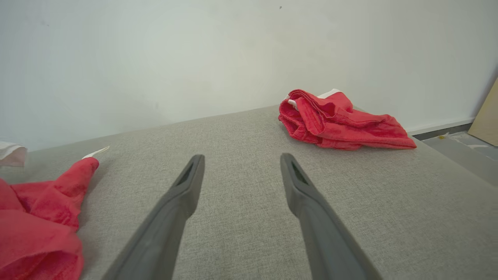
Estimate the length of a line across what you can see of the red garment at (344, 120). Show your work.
Actual size ≈ 17.8 cm
Endpoints: (280, 114), (401, 126)
Apparent size = √((401 - 280)² + (126 - 114)²) = 122 px
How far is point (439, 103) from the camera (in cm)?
71.8
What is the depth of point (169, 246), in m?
0.066
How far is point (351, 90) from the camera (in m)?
0.625
